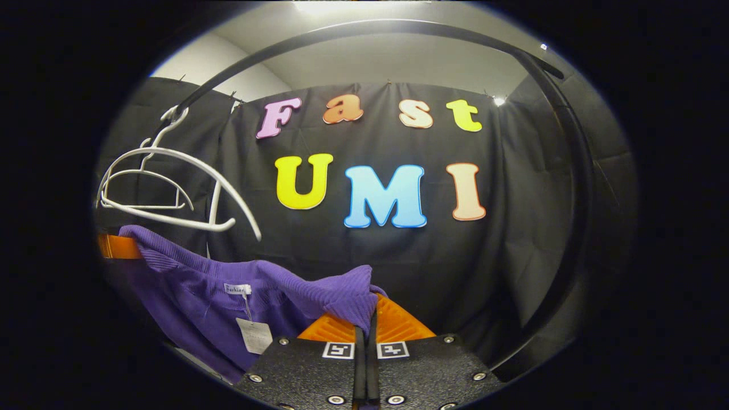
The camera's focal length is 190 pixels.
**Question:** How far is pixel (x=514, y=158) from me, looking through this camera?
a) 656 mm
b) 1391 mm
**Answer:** a

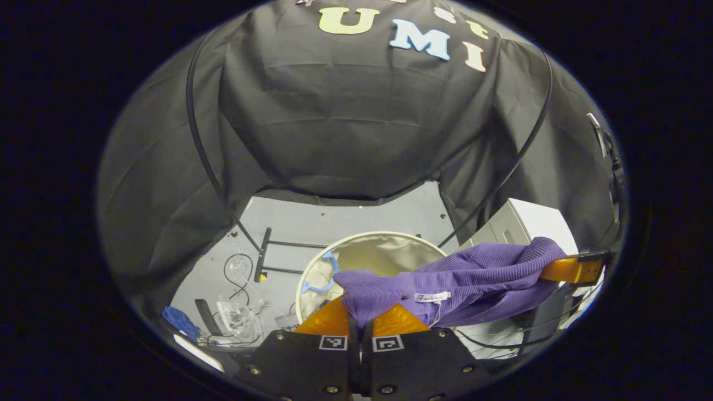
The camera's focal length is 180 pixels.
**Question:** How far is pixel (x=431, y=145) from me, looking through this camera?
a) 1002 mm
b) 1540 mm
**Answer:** a

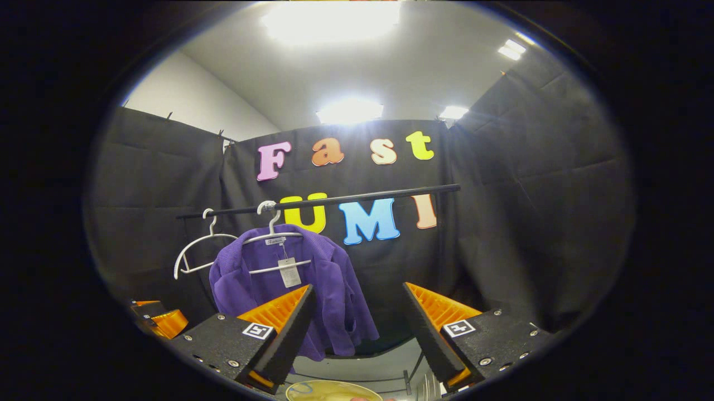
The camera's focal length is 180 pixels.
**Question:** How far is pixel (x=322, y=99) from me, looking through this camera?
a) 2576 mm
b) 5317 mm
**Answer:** a

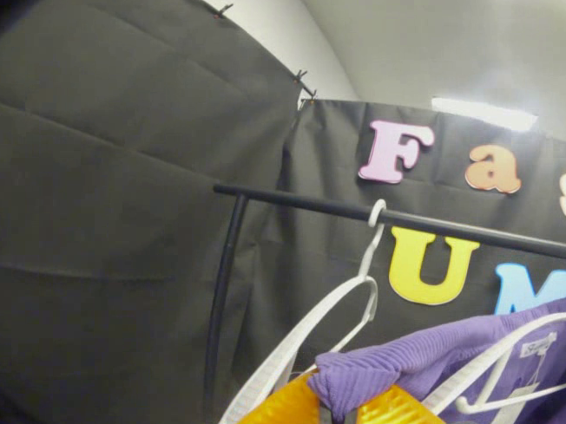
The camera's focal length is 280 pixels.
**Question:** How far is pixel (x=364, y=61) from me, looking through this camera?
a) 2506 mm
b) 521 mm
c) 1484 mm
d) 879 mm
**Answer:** a

